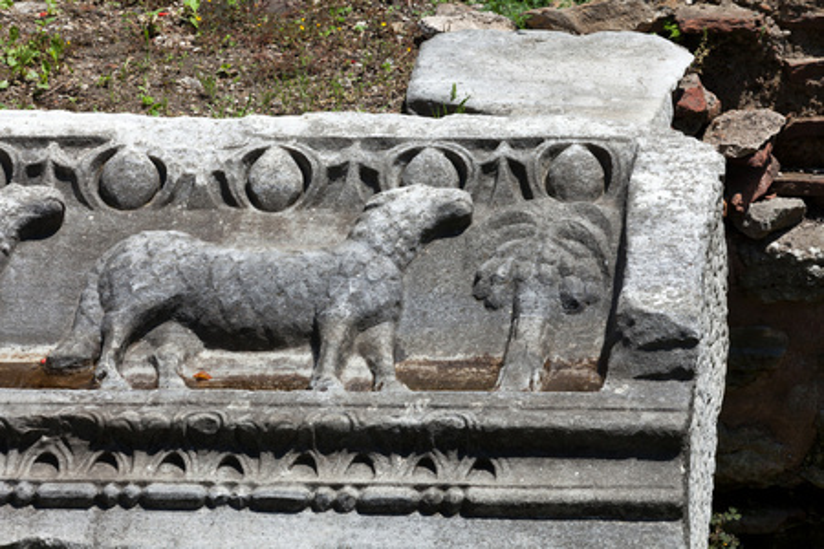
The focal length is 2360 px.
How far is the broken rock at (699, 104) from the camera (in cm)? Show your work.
Edges: (697, 73), (697, 136)
Actual size ≈ 22.1 cm
Apparent size = 136 − 73 = 63 px
Distance from the camera = focal length × actual size ÷ apparent size = 2360 × 22.1 ÷ 63 = 827.9 cm
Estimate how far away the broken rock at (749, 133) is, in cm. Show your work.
Edges: (702, 135), (780, 131)
Actual size ≈ 27.2 cm
Apparent size = √((780 − 702)² + (135 − 131)²) = 78 px
Distance from the camera = focal length × actual size ÷ apparent size = 2360 × 27.2 ÷ 78 = 823.0 cm
